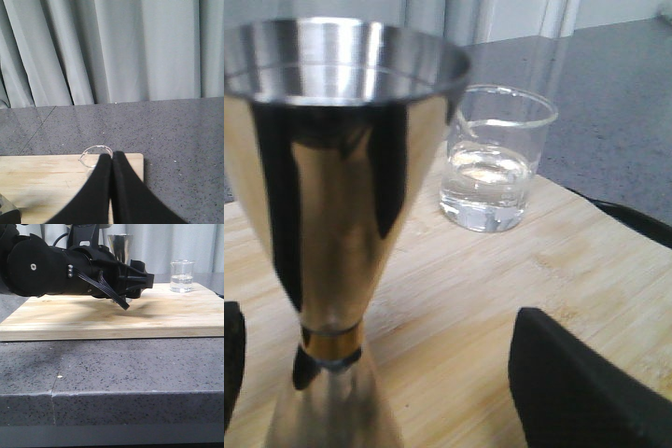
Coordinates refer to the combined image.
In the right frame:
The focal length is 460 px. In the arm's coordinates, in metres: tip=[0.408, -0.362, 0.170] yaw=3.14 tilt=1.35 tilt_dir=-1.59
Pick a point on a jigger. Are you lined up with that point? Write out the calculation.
Jigger: pixel (328, 224)
Where the gripper would land if lowered vertically: (373, 388)
Offset right in the picture ≈ -0.013 m
Offset up in the picture ≈ -0.021 m (as if seen from straight overhead; perspective puts the point's pixel above the landing spot)
Picture right, in the arm's axes = (cos(yaw), sin(yaw)) = (cos(3.14), sin(3.14)) = (-1.000, 0.002)
Picture up, in the arm's axes = (-sin(yaw), cos(yaw)) = (-0.002, -1.000)
Move = offset right × picture right + offset up × picture up = -0.013 × (-1.000, 0.002) + (-0.021) × (-0.002, -1.000) = (0.013, 0.021) m
Target = tip + move = (0.408, -0.362) + (0.013, 0.021) = (0.421, -0.341) m
Distance to move = √(0.013² + 0.021²) = 0.025 m
Lined up (within 0.02 m)? 0.025 ≥ 0.02, so no
